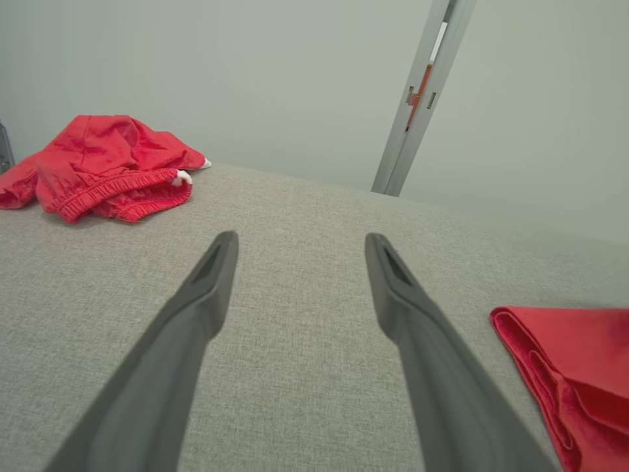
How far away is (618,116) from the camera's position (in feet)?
2.367

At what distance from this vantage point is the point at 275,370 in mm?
215

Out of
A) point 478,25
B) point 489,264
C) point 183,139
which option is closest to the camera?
point 489,264

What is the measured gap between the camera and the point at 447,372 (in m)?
0.064

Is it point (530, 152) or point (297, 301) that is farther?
point (530, 152)

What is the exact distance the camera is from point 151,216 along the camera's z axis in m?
0.319

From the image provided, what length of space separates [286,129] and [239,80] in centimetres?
14.9

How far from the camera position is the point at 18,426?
157 mm

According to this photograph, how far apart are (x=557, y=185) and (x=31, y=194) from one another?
3.396 feet

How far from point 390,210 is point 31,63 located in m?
0.876

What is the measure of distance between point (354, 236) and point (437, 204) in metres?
0.559

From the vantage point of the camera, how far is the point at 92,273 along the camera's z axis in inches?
9.62

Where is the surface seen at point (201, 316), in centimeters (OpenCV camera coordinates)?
(-2.8, 2.0, 7.7)

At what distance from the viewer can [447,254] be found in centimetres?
37.3

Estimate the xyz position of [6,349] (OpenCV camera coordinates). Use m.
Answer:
(-0.196, 0.073, 0.184)

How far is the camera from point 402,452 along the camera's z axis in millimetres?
195

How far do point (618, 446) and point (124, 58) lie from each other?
0.938 m

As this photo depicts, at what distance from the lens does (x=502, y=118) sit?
72.8 cm

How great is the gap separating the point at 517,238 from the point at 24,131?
43.71 inches

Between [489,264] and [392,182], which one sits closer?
[489,264]

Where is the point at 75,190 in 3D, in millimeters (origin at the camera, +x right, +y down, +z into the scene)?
(-222, -42, 276)

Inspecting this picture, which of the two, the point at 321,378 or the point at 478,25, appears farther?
the point at 478,25

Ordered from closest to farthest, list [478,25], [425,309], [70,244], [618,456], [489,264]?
[425,309]
[618,456]
[70,244]
[489,264]
[478,25]
